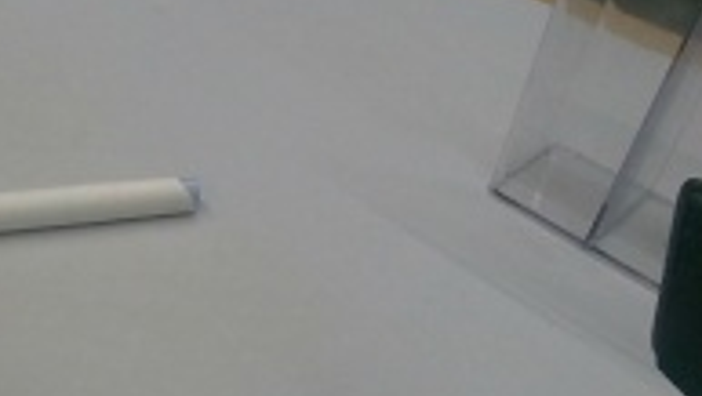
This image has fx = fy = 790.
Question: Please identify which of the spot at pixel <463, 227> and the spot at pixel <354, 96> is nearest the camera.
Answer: The spot at pixel <463, 227>

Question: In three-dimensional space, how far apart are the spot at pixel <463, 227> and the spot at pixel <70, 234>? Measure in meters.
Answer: Around 0.137 meters

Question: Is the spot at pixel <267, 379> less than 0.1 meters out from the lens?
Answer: No

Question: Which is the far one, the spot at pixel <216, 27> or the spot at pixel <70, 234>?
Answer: The spot at pixel <216, 27>

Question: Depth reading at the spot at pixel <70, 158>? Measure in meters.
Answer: Around 0.275 meters

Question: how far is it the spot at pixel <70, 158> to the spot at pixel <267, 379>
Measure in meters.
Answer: Around 0.117 meters

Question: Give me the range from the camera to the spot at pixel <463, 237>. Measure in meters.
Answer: Around 0.287 meters

